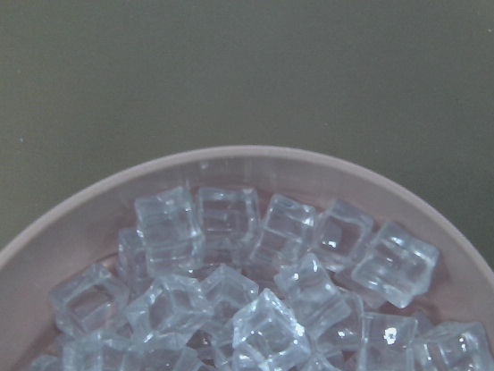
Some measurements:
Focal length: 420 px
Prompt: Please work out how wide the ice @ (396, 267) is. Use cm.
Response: 2.7 centimeters

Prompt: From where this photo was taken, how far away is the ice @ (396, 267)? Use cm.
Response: 16.3 centimeters

